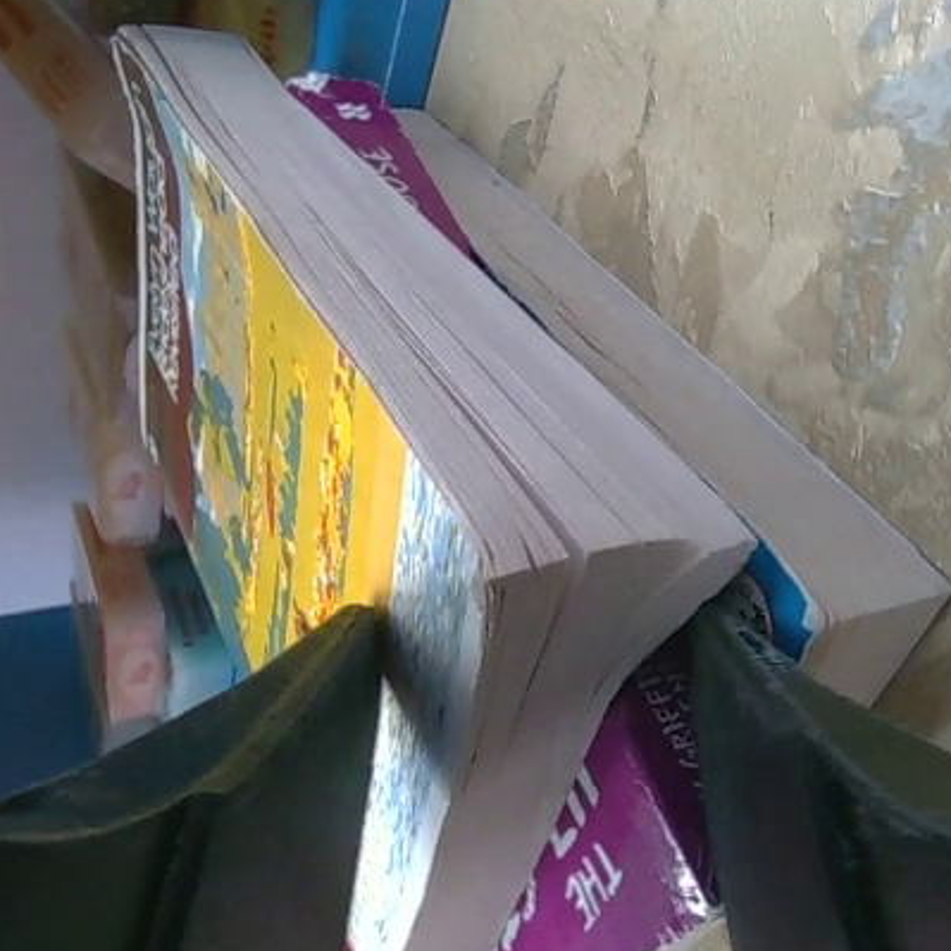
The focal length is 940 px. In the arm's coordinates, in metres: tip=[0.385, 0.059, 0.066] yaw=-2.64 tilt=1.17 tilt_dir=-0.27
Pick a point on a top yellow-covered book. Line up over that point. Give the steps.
Top yellow-covered book: at (289, 406)
Going straight down, the gripper lands at: (774, 586)
Error right in the picture ≈ -0.042 m
Error up in the picture ≈ 0.034 m
Picture right, in the arm's axes = (cos(yaw), sin(yaw)) = (cos(-2.64), sin(-2.64)) = (-0.877, -0.481)
Picture up, in the arm's axes = (-sin(yaw), cos(yaw)) = (0.481, -0.877)
Move = error right × picture right + error up × picture up = -0.042 × (-0.877, -0.481) + 0.034 × (0.481, -0.877) = (0.053, -0.010) m
New position = tip + move = (0.385, 0.059) + (0.053, -0.010) = (0.438, 0.049) m
Length of the move = √(0.053² + (-0.010)²) = 0.054 m
Already lined up (within 0.02 m)? 0.054 ≥ 0.02, so no
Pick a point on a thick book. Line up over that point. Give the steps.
Thick book: at (718, 454)
Going straight down, the gripper lands at: (774, 586)
Error right in the picture ≈ 0.005 m, after correcting for the viewing angle (in raw pixels, the point is left of the landing spot)
Error up in the picture ≈ 0.027 m
Picture right, in the arm's axes = (cos(yaw), sin(yaw)) = (cos(-2.64), sin(-2.64)) = (-0.877, -0.481)
Picture up, in the arm's axes = (-sin(yaw), cos(yaw)) = (0.481, -0.877)
Move = error right × picture right + error up × picture up = 0.005 × (-0.877, -0.481) + 0.027 × (0.481, -0.877) = (0.009, -0.026) m
New position = tip + move = (0.385, 0.059) + (0.009, -0.026) = (0.394, 0.033) m
Length of the move = √(0.009² + (-0.026)²) = 0.028 m
Already lined up (within 0.02 m)? 0.028 ≥ 0.02, so no
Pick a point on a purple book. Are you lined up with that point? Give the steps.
Purple book: at (554, 883)
Going straight down, the gripper lands at: (774, 586)
Error right in the picture ≈ 0.002 m
Error up in the picture ≈ -0.044 m
Picture right, in the arm's axes = (cos(yaw), sin(yaw)) = (cos(-2.64), sin(-2.64)) = (-0.877, -0.481)
Picture up, in the arm's axes = (-sin(yaw), cos(yaw)) = (0.481, -0.877)
Move = error right × picture right + error up × picture up = 0.002 × (-0.877, -0.481) + (-0.044) × (0.481, -0.877) = (-0.023, 0.038) m
New position = tip + move = (0.385, 0.059) + (-0.023, 0.038) = (0.362, 0.097) m
Length of the move = √((-0.023)² + 0.038²) = 0.044 m
Lined up (within 0.02 m)? 0.044 ≥ 0.02, so no
